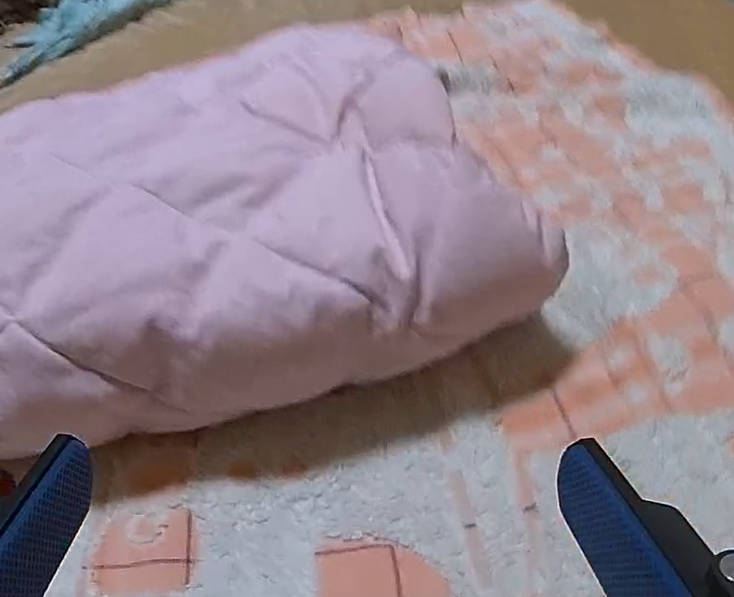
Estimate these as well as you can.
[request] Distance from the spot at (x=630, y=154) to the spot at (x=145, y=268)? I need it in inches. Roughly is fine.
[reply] approx. 11 inches
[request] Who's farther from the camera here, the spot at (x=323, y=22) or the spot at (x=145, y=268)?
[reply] the spot at (x=323, y=22)
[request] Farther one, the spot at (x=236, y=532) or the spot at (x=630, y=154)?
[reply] the spot at (x=630, y=154)
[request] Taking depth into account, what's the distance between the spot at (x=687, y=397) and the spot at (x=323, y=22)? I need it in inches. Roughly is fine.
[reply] approx. 24 inches
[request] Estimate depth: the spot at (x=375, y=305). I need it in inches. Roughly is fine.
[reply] approx. 8 inches
